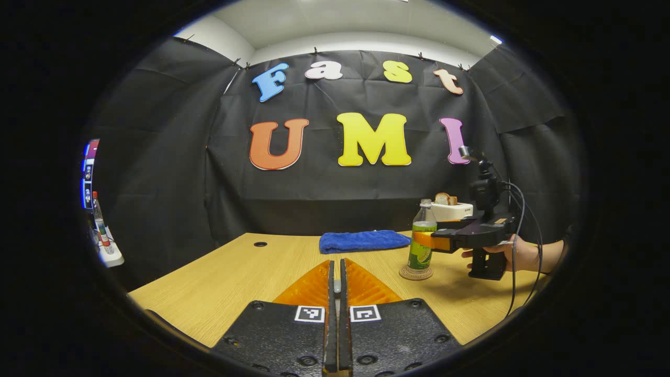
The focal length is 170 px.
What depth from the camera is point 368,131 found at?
70.5cm

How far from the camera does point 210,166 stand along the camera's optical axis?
672mm

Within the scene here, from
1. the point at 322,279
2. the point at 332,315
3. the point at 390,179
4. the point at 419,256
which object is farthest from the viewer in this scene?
the point at 390,179

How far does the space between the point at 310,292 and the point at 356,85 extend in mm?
962

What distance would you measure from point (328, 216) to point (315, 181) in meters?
0.176

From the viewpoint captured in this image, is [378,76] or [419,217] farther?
[378,76]

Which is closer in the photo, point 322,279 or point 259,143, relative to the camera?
point 322,279

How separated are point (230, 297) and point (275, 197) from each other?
1.747 feet

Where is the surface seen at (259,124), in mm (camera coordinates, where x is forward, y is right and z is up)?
(726, -385, 385)

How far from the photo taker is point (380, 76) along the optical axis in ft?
2.327

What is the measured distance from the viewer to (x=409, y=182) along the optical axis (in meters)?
0.686

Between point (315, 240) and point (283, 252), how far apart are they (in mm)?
170

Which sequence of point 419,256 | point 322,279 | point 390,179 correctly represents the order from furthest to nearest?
point 390,179 → point 419,256 → point 322,279

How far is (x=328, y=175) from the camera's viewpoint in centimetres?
70.1

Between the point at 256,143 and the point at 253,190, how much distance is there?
26.1cm

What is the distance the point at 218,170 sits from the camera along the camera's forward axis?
682mm

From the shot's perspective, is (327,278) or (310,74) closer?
(327,278)

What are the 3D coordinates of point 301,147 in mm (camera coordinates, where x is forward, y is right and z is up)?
(713, -152, 224)

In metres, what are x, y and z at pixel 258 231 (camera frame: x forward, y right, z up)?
(0.713, -0.364, -0.212)

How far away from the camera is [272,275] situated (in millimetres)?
338

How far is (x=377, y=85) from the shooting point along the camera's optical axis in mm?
710

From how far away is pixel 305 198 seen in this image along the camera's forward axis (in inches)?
27.47

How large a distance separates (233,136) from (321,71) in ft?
2.128
